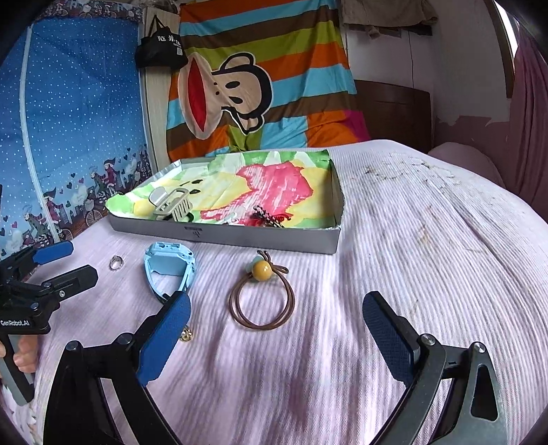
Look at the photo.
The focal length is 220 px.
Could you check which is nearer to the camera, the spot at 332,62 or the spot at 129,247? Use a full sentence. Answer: Of the spot at 129,247 and the spot at 332,62, the one nearer the lens is the spot at 129,247.
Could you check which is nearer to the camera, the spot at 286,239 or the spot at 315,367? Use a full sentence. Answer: Of the spot at 315,367 and the spot at 286,239, the one nearer the lens is the spot at 315,367.
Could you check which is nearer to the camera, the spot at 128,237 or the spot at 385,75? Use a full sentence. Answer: Of the spot at 385,75 and the spot at 128,237, the one nearer the lens is the spot at 128,237.
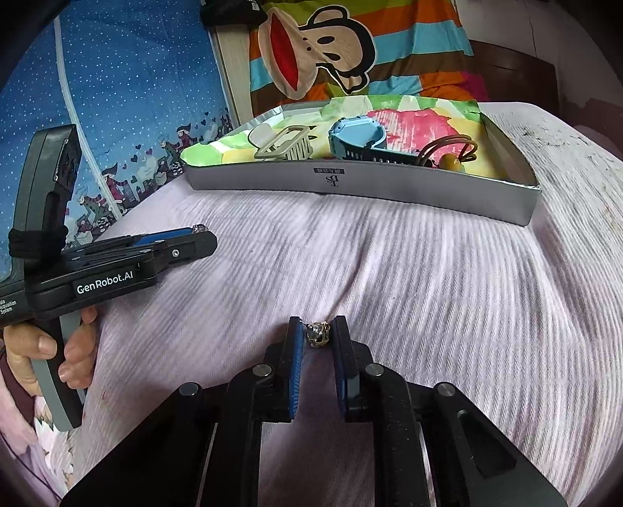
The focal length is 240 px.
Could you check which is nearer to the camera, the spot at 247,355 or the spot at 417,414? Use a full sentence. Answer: Of the spot at 417,414 and the spot at 247,355, the one nearer the lens is the spot at 417,414.
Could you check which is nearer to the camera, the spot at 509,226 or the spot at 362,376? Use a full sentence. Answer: Of the spot at 362,376 and the spot at 509,226, the one nearer the lens is the spot at 362,376.
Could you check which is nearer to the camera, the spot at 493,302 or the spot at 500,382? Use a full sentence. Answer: Of the spot at 500,382 and the spot at 493,302, the one nearer the lens is the spot at 500,382.
